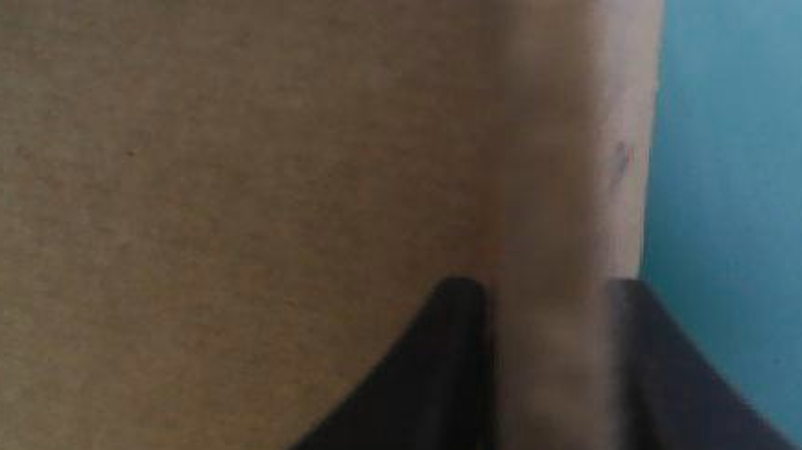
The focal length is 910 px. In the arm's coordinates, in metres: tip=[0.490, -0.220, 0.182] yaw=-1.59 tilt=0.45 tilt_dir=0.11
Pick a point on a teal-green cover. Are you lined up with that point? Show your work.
Teal-green cover: at (753, 157)
Where the gripper would land: (561, 269)
Offset right in the image ≈ 0.047 m
Offset up in the image ≈ 0.029 m
Image right, in the arm's axes = (cos(yaw), sin(yaw)) = (cos(-1.59), sin(-1.59)) = (-0.019, -1.000)
Image up, in the arm's axes = (-sin(yaw), cos(yaw)) = (1.000, -0.019)
Move = offset right · image right + offset up · image up = 0.047 · (-0.019, -1.000) + 0.029 · (1.000, -0.019) = (0.028, -0.048) m
Target = tip + move = (0.490, -0.220) + (0.028, -0.048) = (0.518, -0.268) m
Distance to move = √(0.028² + (-0.048)²) = 0.056 m
Lined up (within 0.02 m)? 0.056 ≥ 0.02, so no
